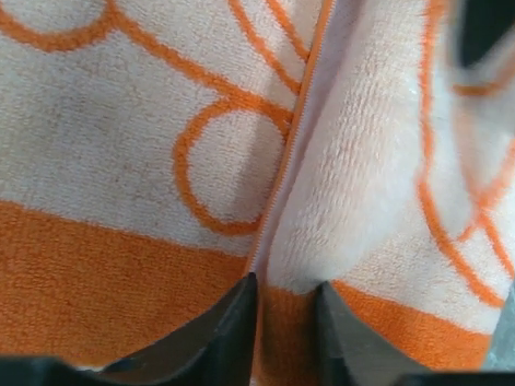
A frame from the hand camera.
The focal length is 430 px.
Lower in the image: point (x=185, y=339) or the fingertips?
point (x=185, y=339)
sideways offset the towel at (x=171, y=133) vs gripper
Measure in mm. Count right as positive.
-38
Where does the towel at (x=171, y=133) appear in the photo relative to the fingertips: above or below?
above
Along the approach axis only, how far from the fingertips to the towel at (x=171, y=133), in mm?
35
